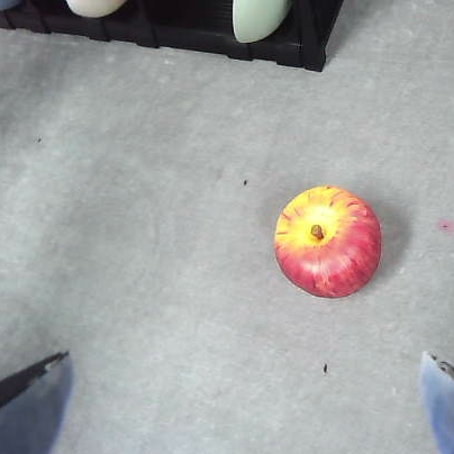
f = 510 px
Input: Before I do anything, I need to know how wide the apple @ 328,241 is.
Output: 0.068 m
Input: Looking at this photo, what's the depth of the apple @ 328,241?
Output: 0.320 m
